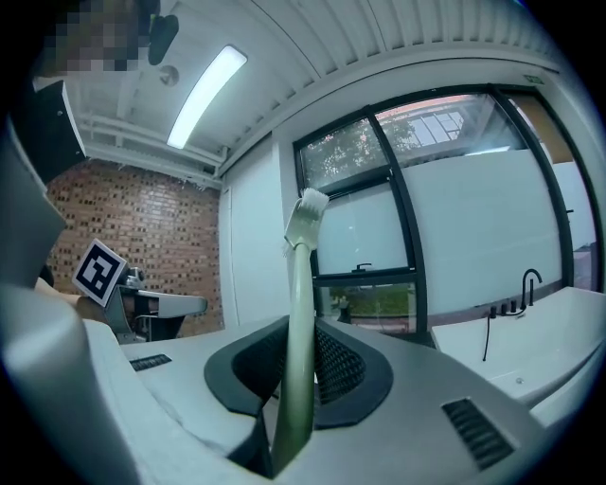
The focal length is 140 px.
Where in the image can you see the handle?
[300,314]

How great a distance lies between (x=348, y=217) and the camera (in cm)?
147.3

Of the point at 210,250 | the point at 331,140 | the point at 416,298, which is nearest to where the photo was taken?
the point at 416,298

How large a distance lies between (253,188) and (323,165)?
0.984 meters

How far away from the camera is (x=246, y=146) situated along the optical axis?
189.2 centimetres

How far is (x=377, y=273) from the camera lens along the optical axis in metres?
1.229

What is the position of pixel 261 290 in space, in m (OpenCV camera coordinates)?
(-0.449, 0.530, 1.617)

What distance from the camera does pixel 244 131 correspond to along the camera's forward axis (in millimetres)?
1849

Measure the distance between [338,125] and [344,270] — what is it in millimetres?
1848

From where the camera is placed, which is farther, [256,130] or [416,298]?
[256,130]

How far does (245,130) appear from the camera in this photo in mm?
1837

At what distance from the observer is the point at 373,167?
4.414 feet

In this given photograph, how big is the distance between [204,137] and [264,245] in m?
2.123

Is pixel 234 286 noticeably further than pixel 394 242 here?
Yes

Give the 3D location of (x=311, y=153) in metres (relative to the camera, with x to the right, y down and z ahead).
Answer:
(0.152, -1.268, 1.793)

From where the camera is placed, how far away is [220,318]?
2.201 metres

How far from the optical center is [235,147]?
2021 millimetres

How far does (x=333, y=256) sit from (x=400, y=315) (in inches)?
35.56
